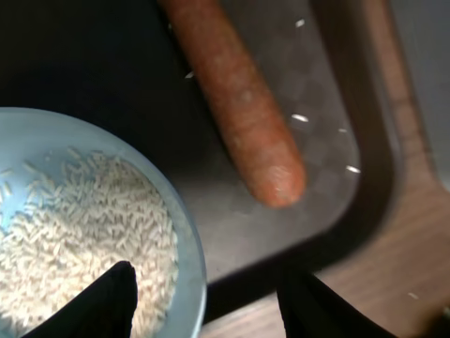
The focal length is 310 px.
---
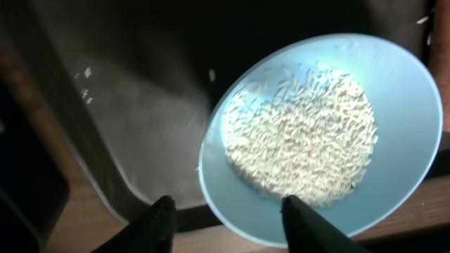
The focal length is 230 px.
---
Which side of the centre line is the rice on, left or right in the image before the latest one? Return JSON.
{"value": "left"}
